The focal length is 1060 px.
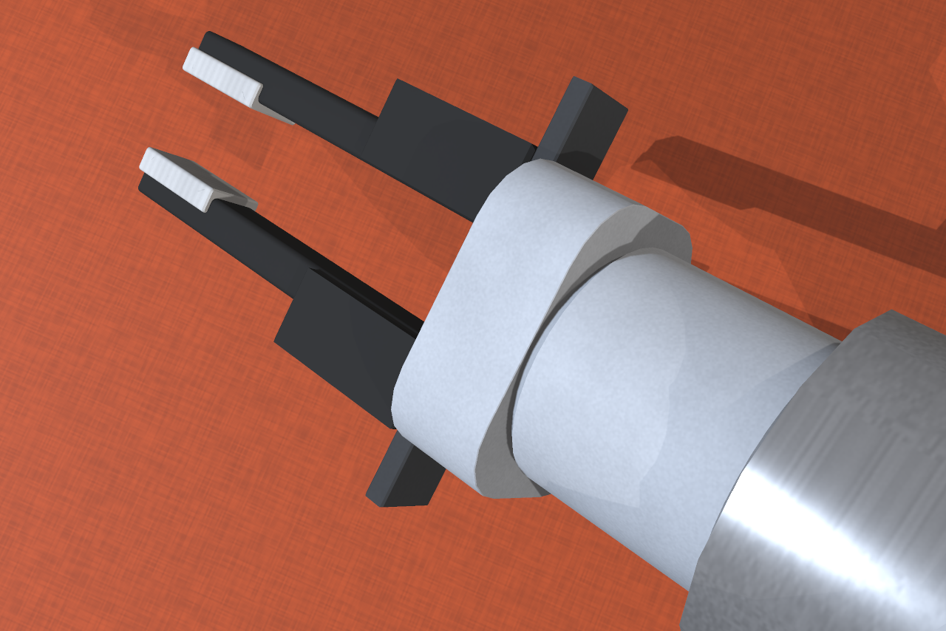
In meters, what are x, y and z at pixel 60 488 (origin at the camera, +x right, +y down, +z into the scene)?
(-0.166, 0.070, 0.429)

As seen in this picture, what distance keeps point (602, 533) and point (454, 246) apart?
133 millimetres

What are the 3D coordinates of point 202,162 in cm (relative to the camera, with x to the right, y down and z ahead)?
(-11.4, -6.5, 45.0)

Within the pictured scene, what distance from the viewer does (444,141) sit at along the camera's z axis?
24.9 cm

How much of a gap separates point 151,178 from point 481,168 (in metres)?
0.12

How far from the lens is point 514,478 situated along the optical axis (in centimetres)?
23.2

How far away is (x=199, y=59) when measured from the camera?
30.0cm

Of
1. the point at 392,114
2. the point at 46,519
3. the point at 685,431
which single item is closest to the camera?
the point at 685,431

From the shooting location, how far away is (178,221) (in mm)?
446

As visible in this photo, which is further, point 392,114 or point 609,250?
point 392,114

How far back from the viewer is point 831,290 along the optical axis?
0.45 metres

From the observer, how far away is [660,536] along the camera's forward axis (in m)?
0.20

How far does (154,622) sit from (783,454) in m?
0.32

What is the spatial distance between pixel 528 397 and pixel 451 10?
294 millimetres

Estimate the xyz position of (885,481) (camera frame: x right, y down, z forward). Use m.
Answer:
(0.064, 0.026, 0.164)

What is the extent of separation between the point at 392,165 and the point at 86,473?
24.3 centimetres

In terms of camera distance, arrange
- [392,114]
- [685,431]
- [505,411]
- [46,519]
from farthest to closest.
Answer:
[46,519]
[392,114]
[505,411]
[685,431]

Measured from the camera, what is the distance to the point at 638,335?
20.0 centimetres

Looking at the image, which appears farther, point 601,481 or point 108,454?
point 108,454

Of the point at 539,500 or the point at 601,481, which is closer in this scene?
the point at 601,481

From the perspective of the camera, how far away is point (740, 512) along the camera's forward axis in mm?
173

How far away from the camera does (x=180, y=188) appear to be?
0.30 metres

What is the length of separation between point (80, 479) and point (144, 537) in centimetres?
3.5
